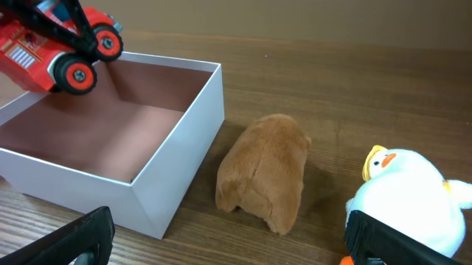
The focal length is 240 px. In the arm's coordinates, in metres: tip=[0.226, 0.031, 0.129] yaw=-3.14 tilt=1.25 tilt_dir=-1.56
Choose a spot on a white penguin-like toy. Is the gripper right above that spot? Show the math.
White penguin-like toy: at (415, 201)
Spot straight below the gripper: below the picture
Offset right in the picture ≈ 0.129 m
Offset up in the picture ≈ 0.046 m
Picture right, in the arm's axes = (cos(yaw), sin(yaw)) = (cos(-3.14), sin(-3.14)) = (-1.000, -0.002)
Picture up, in the arm's axes = (-sin(yaw), cos(yaw)) = (0.002, -1.000)
Move = offset right * picture right + offset up * picture up = 0.129 * (-1.000, -0.002) + 0.046 * (0.002, -1.000) = (-0.129, -0.046) m
Target = tip + move = (0.226, 0.031) + (-0.129, -0.046) = (0.097, -0.015) m
Distance to move = sqrt((-0.129)^2 + (-0.046)^2) = 0.137 m
Lined up (within 0.02 m)? 0.137 >= 0.02, so no
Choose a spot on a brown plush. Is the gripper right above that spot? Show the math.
Brown plush: at (259, 182)
Spot straight below the gripper: below the picture
Offset right in the picture ≈ 0.020 m
Offset up in the picture ≈ 0.069 m
Picture right, in the arm's axes = (cos(yaw), sin(yaw)) = (cos(-3.14), sin(-3.14)) = (-1.000, -0.002)
Picture up, in the arm's axes = (-sin(yaw), cos(yaw)) = (0.002, -1.000)
Move = offset right * picture right + offset up * picture up = 0.020 * (-1.000, -0.002) + 0.069 * (0.002, -1.000) = (-0.020, -0.069) m
Target = tip + move = (0.226, 0.031) + (-0.020, -0.069) = (0.206, -0.038) m
Distance to move = sqrt((-0.020)^2 + (-0.069)^2) = 0.072 m
Lined up (within 0.02 m)? 0.072 >= 0.02, so no
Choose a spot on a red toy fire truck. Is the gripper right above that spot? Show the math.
Red toy fire truck: at (60, 36)
Spot straight below the gripper: below the picture
Offset right in the picture ≈ -0.136 m
Offset up in the picture ≈ 0.137 m
Picture right, in the arm's axes = (cos(yaw), sin(yaw)) = (cos(-3.14), sin(-3.14)) = (-1.000, -0.002)
Picture up, in the arm's axes = (-sin(yaw), cos(yaw)) = (0.002, -1.000)
Move = offset right * picture right + offset up * picture up = -0.136 * (-1.000, -0.002) + 0.137 * (0.002, -1.000) = (0.136, -0.137) m
Target = tip + move = (0.226, 0.031) + (0.136, -0.137) = (0.362, -0.106) m
Distance to move = sqrt(0.136^2 + (-0.137)^2) = 0.193 m
Lined up (within 0.02 m)? 0.193 >= 0.02, so no
